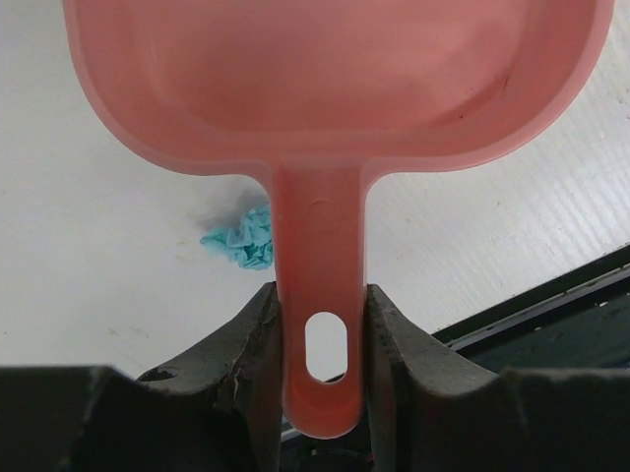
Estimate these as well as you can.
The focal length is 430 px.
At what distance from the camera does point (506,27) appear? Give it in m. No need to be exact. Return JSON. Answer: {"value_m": 0.13}
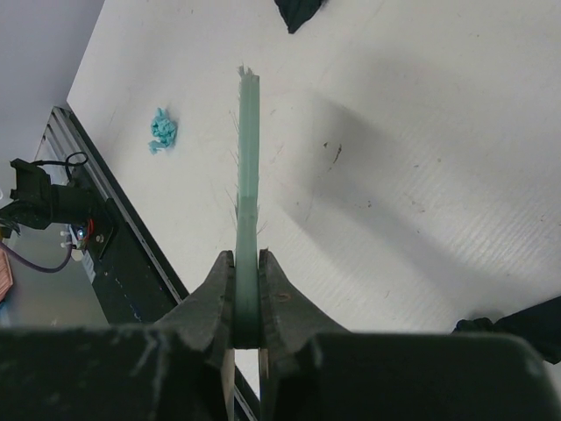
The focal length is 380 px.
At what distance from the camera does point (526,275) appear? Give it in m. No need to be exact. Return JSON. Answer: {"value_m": 0.25}
